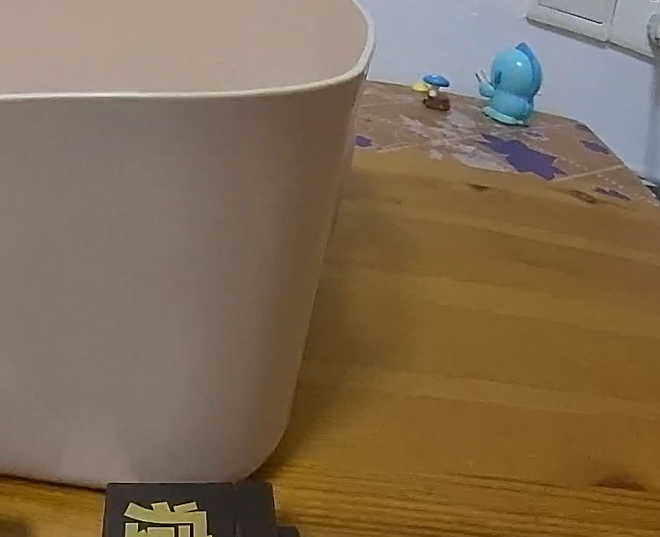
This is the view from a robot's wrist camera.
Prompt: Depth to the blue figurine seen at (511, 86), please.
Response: approx. 538 millimeters

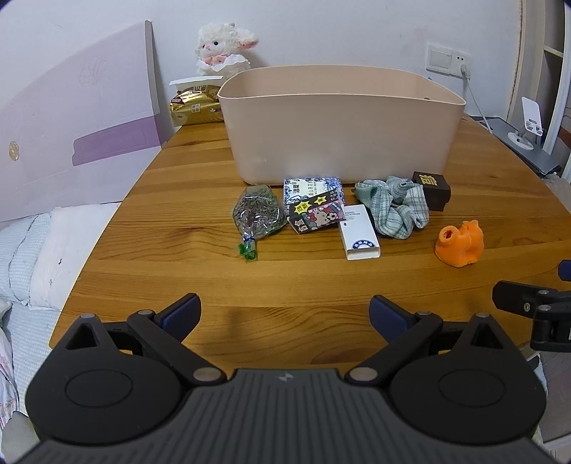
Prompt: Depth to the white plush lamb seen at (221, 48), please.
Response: approx. 505 millimeters

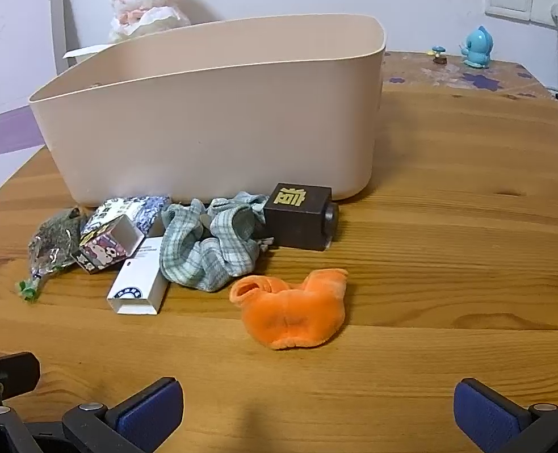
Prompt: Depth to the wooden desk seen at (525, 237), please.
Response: approx. 276 millimeters

